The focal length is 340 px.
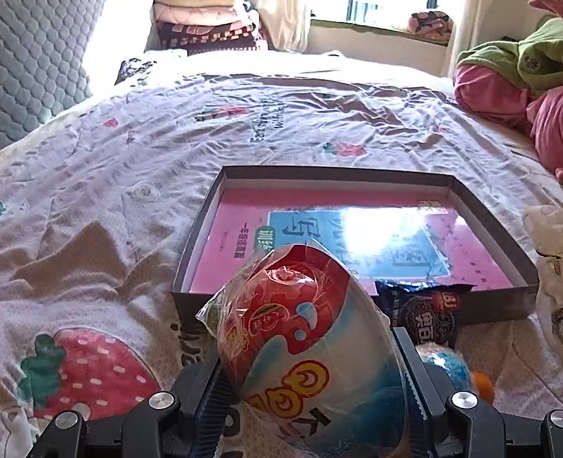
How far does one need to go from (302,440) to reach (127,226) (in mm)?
318

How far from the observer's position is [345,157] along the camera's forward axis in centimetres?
51.7

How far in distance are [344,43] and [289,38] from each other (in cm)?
53.1

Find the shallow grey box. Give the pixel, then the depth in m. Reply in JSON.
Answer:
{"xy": [514, 249], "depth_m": 0.275}

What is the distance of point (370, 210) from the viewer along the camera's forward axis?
38.1 centimetres

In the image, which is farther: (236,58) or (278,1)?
(278,1)

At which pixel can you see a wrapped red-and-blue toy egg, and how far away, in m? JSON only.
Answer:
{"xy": [305, 343], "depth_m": 0.077}

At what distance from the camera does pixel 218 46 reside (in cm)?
173.5

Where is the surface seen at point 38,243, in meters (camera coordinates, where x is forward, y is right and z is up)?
(0.303, -0.268, -0.012)

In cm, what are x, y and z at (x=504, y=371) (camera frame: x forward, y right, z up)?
(19.6, 16.5, -10.6)

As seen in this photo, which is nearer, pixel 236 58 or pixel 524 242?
pixel 524 242

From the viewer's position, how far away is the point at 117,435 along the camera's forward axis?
6.4 centimetres

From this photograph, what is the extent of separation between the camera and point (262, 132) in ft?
1.91

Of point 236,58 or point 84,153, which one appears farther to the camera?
point 236,58

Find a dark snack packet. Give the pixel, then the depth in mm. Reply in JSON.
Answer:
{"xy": [423, 315], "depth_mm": 194}

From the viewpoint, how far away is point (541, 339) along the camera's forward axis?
214mm

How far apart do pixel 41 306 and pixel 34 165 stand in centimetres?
33.8

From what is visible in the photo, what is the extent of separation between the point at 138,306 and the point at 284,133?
0.42 metres

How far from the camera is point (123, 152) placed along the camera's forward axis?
0.49 m

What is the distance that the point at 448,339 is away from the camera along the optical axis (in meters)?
0.20
